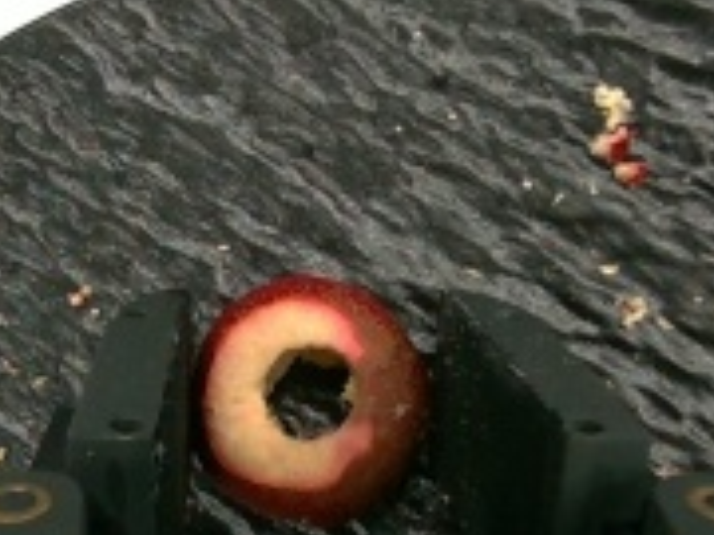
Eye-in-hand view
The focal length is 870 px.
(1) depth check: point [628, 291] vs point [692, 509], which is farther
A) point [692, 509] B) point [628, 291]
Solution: B
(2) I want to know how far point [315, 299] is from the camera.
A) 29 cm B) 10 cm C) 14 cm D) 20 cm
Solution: B
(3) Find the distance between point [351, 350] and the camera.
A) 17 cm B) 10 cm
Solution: B
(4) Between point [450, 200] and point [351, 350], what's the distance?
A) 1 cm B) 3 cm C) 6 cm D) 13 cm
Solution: B
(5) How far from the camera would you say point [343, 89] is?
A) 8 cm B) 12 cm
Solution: B
